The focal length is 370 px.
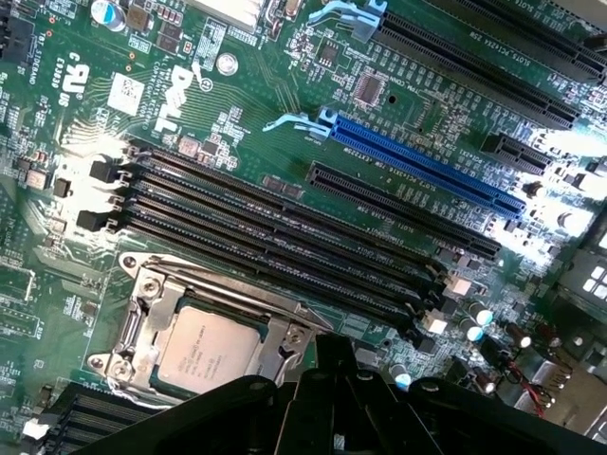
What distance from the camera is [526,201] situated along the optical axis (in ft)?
0.55

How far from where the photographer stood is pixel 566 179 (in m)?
0.16

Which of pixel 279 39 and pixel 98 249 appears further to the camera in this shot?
pixel 98 249

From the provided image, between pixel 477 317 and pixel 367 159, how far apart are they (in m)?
0.09

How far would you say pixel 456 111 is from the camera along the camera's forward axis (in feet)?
0.50

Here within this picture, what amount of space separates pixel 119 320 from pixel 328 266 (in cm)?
10.0

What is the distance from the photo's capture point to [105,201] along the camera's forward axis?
14.1cm

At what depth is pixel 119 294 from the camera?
0.552ft

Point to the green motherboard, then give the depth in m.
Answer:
(247, 96), 0.147 m

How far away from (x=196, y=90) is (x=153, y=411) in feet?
0.50

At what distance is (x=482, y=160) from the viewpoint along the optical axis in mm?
160

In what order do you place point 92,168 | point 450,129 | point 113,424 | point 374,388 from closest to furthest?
point 374,388
point 92,168
point 450,129
point 113,424

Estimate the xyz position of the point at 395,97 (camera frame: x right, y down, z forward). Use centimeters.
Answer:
(3.7, -5.4, 15.0)

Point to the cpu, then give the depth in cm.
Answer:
(206, 344), 16.9 cm

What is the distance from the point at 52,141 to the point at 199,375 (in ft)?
0.39

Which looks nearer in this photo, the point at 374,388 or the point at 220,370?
the point at 374,388

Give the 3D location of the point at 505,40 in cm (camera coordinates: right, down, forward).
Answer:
(7.8, -7.4, 14.2)

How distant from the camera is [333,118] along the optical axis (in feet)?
0.45

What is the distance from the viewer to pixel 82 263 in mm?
163
